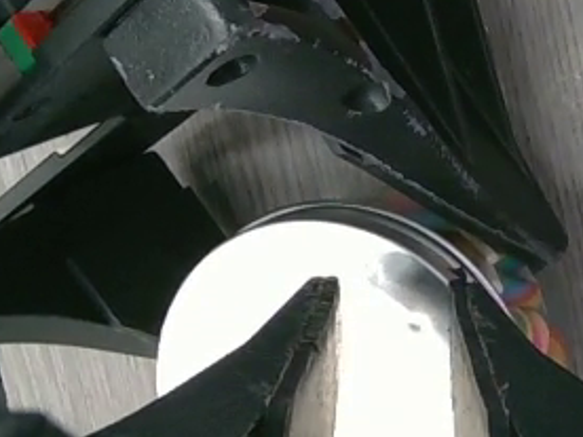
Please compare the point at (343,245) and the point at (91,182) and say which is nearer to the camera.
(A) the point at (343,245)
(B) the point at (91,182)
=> (A) the point at (343,245)
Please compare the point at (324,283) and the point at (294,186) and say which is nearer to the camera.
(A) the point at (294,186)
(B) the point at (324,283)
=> (B) the point at (324,283)
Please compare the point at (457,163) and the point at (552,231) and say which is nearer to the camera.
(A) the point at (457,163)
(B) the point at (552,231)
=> (A) the point at (457,163)
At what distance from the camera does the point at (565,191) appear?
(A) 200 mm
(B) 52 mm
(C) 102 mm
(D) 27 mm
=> (A) 200 mm
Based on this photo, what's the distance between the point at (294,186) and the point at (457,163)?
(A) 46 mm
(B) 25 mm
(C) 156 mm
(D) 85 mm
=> (D) 85 mm
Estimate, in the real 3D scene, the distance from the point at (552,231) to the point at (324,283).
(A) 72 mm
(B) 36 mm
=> (A) 72 mm
